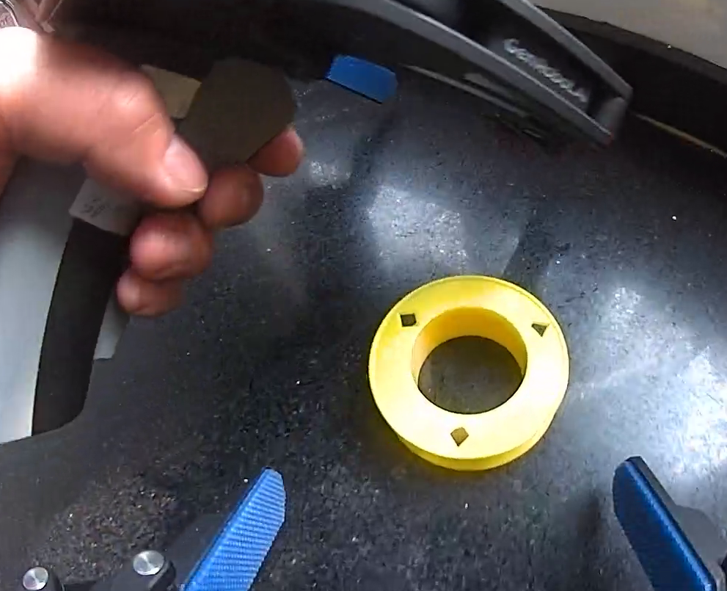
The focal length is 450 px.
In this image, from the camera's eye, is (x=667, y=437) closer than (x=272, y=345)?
Yes

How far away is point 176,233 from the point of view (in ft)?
0.34

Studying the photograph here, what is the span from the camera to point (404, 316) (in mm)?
135

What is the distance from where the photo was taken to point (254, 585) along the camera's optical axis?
11.9cm

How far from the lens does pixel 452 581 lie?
107mm

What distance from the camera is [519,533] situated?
10.9 cm

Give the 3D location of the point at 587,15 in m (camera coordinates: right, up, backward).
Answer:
(0.106, 0.152, -0.182)

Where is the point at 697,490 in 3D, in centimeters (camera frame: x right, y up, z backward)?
(9.9, -5.8, -9.9)

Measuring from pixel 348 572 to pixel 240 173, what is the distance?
11.5 centimetres

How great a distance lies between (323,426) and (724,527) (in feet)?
0.44

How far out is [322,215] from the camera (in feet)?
0.63

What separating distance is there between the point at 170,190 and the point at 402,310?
75 millimetres

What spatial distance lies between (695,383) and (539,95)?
105 mm

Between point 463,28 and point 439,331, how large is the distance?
88 millimetres

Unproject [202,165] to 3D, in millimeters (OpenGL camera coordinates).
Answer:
(-39, 31, -99)

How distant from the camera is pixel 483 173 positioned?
0.18 m

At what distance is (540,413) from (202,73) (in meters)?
0.12

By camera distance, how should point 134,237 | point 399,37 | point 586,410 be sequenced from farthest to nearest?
point 586,410 > point 134,237 > point 399,37

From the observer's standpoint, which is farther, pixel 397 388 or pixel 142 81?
pixel 397 388

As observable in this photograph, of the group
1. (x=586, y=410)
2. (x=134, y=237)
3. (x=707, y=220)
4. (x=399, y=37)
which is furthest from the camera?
(x=707, y=220)

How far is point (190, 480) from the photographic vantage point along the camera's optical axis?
0.469 feet

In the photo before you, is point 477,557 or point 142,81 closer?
point 142,81

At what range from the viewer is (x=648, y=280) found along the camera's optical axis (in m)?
0.14
